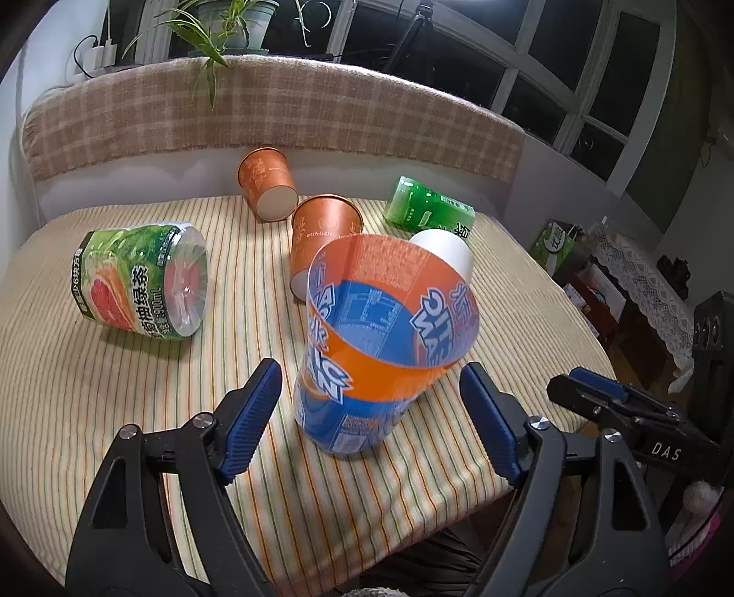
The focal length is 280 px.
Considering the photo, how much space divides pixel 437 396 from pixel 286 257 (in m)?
0.197

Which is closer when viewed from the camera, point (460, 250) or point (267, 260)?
point (460, 250)

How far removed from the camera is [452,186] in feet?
1.686

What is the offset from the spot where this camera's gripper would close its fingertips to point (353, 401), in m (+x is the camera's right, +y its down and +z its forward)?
(-0.005, 0.006, -0.031)

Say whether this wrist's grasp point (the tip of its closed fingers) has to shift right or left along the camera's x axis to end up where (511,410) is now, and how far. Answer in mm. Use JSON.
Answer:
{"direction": "right", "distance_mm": 48}

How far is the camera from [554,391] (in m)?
0.140

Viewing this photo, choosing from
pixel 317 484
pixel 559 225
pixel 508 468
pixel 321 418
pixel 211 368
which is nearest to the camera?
pixel 508 468

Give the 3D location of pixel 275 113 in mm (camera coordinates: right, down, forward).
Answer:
(-124, -238, 312)

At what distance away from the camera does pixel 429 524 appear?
5.26 inches

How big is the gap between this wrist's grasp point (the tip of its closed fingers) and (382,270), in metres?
0.045

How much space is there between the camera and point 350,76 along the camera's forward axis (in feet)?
1.001

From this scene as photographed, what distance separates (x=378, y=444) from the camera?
17.3 cm

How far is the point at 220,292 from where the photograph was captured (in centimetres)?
22.7

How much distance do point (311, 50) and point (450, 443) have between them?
122.4cm

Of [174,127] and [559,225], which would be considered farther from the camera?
[559,225]

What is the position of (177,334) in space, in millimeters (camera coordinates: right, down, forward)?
(-126, 28, 154)

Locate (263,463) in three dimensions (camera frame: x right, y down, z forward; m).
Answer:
(-0.065, 0.106, 0.143)

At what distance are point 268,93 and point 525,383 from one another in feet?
1.495

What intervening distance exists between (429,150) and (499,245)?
0.660 ft

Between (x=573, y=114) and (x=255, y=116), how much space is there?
80.12 inches

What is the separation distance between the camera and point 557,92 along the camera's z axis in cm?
109.7

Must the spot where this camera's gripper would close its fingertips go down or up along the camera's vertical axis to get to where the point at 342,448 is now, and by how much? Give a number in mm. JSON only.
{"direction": "down", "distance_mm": 52}

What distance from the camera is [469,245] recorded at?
406 millimetres

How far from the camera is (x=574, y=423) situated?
213 mm

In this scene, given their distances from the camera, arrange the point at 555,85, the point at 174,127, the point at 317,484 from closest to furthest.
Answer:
1. the point at 317,484
2. the point at 174,127
3. the point at 555,85

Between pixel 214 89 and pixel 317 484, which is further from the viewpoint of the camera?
pixel 214 89

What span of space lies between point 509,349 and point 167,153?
50.1 centimetres
